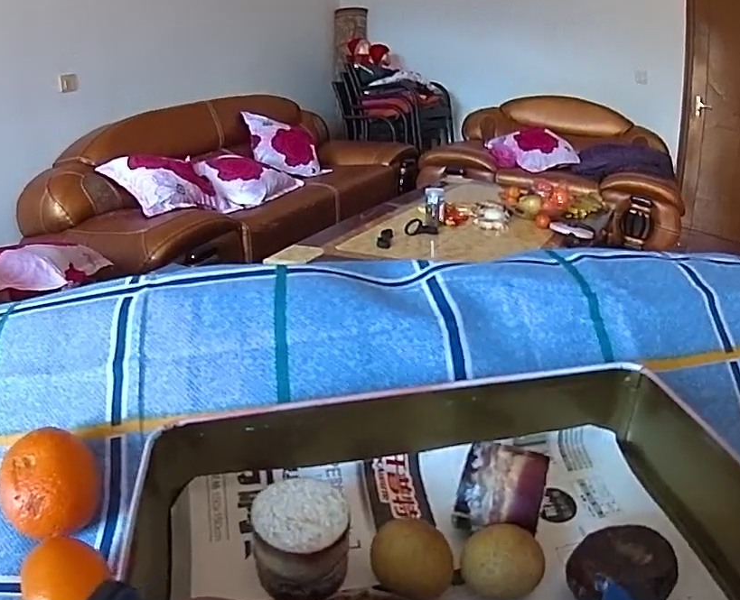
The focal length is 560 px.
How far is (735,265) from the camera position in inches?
11.99

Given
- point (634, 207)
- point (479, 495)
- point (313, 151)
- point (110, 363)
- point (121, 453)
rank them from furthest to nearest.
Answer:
point (313, 151)
point (634, 207)
point (110, 363)
point (121, 453)
point (479, 495)

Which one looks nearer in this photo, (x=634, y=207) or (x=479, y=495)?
(x=479, y=495)

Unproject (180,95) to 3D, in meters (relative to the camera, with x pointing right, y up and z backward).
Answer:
(-1.057, 1.224, -2.903)

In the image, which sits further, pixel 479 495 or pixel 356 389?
pixel 356 389

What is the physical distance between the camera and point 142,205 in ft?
6.54

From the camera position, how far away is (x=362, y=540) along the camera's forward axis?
0.614ft

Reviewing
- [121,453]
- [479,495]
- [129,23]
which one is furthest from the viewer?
[129,23]

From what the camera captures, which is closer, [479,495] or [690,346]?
[479,495]

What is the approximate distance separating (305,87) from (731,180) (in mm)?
3214

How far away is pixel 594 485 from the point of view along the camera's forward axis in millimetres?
210

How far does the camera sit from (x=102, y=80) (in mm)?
2411

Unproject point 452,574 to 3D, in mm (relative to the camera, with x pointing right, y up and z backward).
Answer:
(27, -87, -159)

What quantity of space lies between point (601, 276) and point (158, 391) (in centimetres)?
23.2

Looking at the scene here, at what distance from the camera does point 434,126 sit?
393.2 cm

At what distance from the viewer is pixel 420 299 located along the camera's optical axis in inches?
10.84

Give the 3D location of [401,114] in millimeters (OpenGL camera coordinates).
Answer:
(214, 1309, -3699)

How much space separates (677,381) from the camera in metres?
0.25

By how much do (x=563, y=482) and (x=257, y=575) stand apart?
0.13m

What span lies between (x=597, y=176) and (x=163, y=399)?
325.6cm

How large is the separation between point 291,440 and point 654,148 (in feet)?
12.12

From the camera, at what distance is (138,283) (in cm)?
27.5

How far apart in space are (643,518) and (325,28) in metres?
4.50
